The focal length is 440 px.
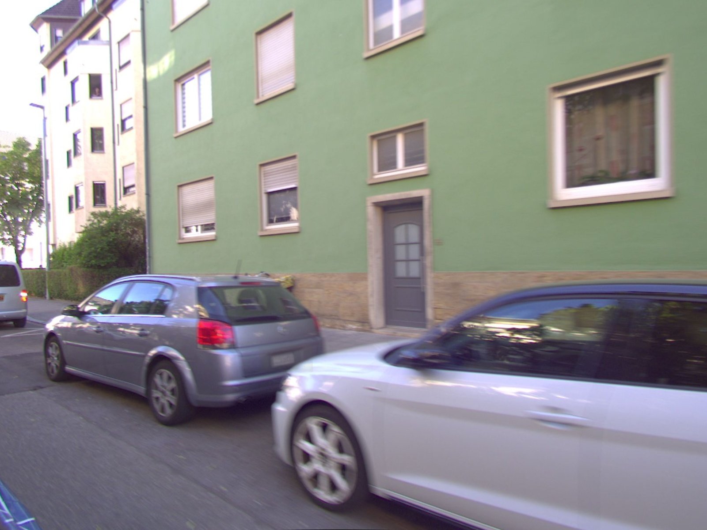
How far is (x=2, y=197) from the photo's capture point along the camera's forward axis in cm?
3093

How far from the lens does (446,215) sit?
7.14 meters

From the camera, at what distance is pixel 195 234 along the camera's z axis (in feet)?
39.7

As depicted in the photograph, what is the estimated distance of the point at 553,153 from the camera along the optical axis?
613cm

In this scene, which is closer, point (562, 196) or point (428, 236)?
point (562, 196)

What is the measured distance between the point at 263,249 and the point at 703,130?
7.88 metres

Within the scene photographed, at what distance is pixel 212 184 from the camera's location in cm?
1150

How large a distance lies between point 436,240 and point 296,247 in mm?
3323

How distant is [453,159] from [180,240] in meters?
8.49

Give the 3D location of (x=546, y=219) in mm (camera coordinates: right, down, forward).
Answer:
(2667, -613, 6175)

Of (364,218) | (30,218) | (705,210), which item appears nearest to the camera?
(705,210)

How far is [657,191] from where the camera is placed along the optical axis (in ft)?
17.5

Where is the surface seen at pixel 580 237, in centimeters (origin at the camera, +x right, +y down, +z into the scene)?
(299, -35, 590)

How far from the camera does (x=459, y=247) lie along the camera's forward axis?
6.97 m

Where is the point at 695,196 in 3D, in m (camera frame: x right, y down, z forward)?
(3.90, -0.76, 5.17)

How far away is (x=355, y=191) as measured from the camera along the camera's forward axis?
27.1 feet

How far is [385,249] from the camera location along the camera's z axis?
8158 mm

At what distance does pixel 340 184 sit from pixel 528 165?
11.5 feet

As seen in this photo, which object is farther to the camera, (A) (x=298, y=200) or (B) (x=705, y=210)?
(A) (x=298, y=200)

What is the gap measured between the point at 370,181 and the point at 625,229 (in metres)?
4.04

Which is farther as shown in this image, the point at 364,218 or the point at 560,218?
the point at 364,218

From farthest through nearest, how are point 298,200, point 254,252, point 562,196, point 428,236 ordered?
point 254,252 → point 298,200 → point 428,236 → point 562,196

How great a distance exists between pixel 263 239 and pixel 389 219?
11.0 ft
